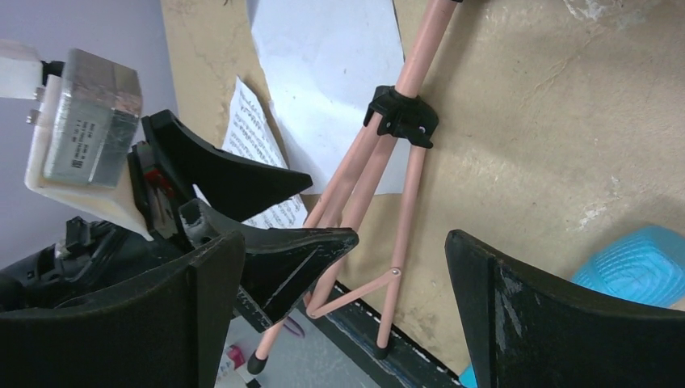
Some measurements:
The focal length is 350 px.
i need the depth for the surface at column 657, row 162 20.4cm.
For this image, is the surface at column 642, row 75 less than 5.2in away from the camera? Nope.
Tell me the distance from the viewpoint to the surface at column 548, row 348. 7.4cm.
